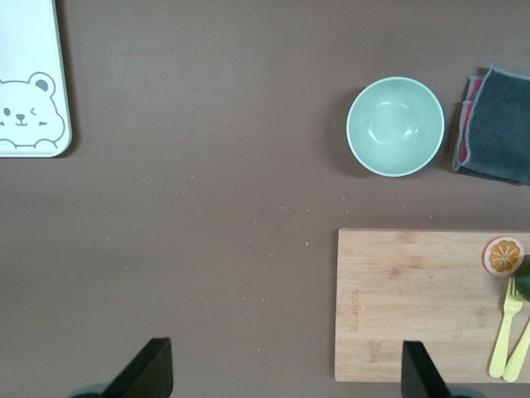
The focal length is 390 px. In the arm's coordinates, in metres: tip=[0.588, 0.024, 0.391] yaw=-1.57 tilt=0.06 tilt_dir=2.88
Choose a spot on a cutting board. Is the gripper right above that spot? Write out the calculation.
Cutting board: pixel (409, 284)
Where the gripper would land: (310, 201)
Gap right in the picture ≈ 0.141 m
Gap up in the picture ≈ -0.119 m
Picture right, in the arm's axes = (cos(yaw), sin(yaw)) = (cos(-1.57), sin(-1.57)) = (0.001, -1.000)
Picture up, in the arm's axes = (-sin(yaw), cos(yaw)) = (1.000, 0.001)
Move = gap right × picture right + gap up × picture up = 0.141 × (0.001, -1.000) + (-0.119) × (1.000, 0.001) = (-0.119, -0.141) m
Target = tip + move = (0.588, 0.024) + (-0.119, -0.141) = (0.469, -0.117) m
Distance to move = √((-0.119)² + (-0.141)²) = 0.185 m
Lined up (within 0.02 m)? 0.185 ≥ 0.02, so no
